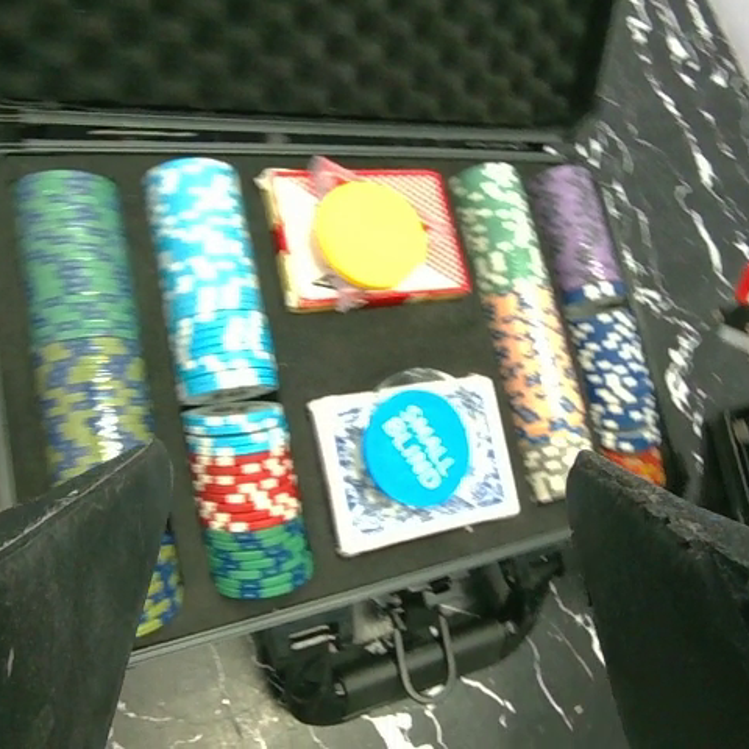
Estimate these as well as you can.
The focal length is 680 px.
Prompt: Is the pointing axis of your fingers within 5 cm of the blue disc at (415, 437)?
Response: No.

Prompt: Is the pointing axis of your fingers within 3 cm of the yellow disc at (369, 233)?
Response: No.

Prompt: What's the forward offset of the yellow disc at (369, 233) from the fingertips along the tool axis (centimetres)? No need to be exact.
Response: 16 cm.

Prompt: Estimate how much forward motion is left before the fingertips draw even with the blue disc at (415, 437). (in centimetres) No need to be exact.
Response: 8 cm.

